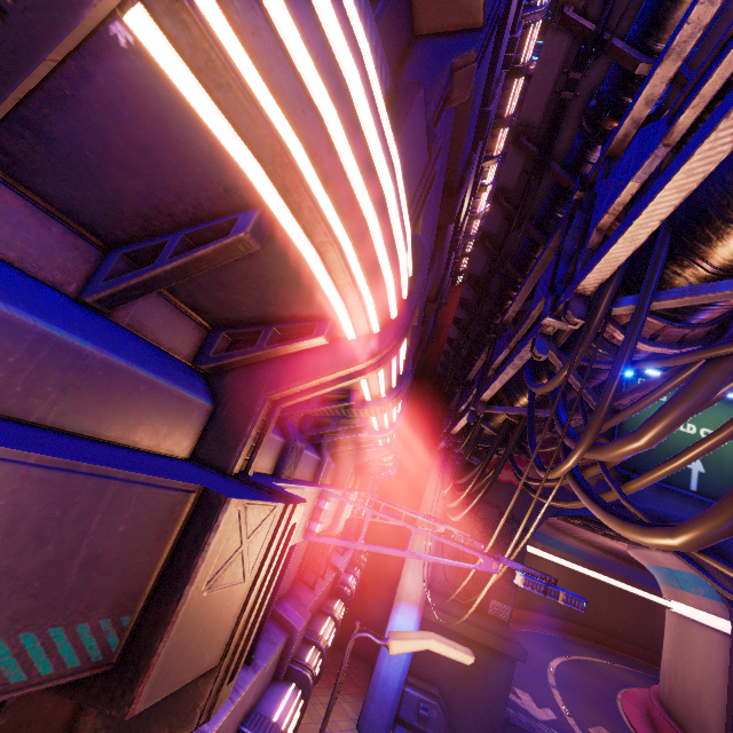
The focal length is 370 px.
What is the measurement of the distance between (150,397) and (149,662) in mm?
1029

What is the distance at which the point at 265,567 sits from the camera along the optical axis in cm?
186

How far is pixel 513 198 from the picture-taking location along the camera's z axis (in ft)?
28.4

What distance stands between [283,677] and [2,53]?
7551 mm

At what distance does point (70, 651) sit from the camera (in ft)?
3.77

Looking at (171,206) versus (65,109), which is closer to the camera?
(65,109)

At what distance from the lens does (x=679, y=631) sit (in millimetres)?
26000

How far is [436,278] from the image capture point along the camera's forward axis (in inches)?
472

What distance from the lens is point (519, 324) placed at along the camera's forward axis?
7645 mm

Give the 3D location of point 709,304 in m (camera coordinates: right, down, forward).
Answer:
(3.57, -0.65, 3.81)

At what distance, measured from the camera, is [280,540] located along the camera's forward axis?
1.94 m

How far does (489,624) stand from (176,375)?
20069mm

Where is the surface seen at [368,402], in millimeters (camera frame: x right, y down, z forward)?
(18, 368, 3742)

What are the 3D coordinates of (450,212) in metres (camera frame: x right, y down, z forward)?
(2.07, -3.79, 9.02)

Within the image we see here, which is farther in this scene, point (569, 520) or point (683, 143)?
point (569, 520)

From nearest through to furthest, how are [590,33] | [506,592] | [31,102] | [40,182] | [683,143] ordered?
1. [31,102]
2. [40,182]
3. [683,143]
4. [590,33]
5. [506,592]

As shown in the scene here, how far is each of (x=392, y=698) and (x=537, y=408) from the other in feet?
41.2

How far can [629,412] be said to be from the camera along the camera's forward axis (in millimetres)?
4996

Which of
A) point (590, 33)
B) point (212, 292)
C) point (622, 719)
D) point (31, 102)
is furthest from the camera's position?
point (622, 719)

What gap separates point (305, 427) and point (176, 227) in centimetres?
331

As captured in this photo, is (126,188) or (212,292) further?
(212,292)

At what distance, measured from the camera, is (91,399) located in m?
1.48

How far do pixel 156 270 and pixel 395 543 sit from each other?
70.6ft
